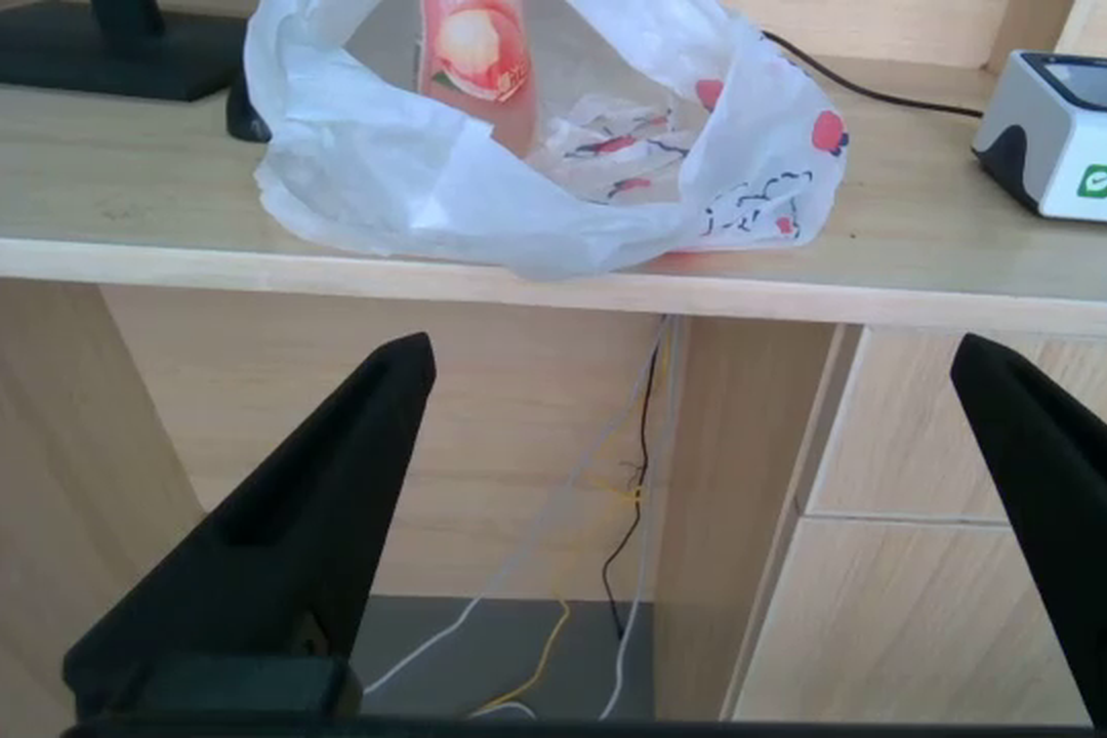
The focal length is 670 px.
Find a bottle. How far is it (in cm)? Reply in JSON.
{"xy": [474, 70], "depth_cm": 34.6}
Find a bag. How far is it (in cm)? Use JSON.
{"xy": [706, 167], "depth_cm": 32.8}
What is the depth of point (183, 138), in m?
0.397
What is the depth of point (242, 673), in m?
0.062
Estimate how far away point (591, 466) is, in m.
0.990
